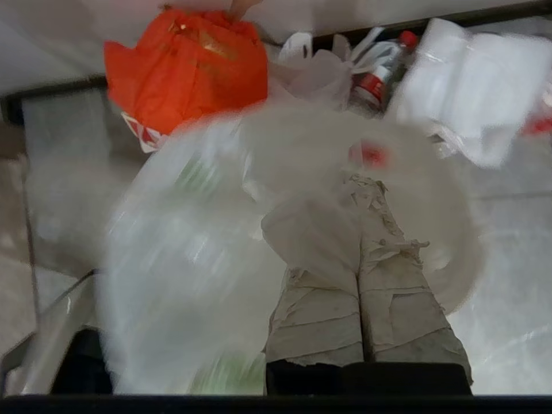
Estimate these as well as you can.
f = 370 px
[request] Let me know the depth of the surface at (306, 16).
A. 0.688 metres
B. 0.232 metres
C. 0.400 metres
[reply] A
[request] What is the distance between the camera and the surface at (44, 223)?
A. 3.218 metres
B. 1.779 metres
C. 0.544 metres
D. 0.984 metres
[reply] D
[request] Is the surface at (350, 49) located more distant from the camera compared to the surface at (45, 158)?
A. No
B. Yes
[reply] A
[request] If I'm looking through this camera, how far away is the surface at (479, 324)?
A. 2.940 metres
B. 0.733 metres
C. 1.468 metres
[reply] B
